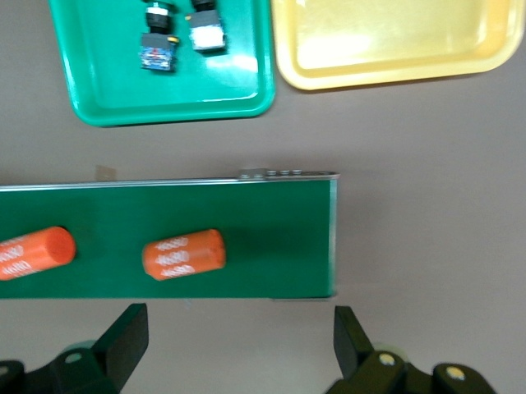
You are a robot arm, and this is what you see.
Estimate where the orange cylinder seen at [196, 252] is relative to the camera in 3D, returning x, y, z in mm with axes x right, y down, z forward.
-76, 59, 349
